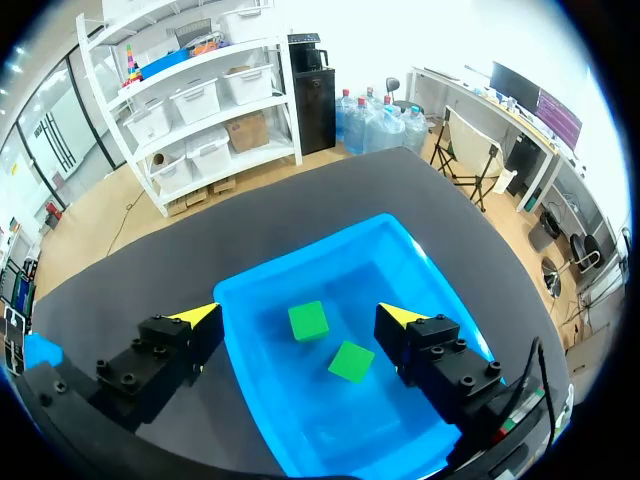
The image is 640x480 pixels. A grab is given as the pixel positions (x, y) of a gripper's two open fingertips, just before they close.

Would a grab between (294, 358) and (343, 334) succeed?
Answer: No

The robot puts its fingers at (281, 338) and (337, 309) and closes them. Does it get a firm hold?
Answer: Yes

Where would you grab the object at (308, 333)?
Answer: [[283, 331], [336, 317]]

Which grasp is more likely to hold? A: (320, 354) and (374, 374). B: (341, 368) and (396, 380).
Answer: A

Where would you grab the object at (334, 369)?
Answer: [[324, 350], [373, 372]]

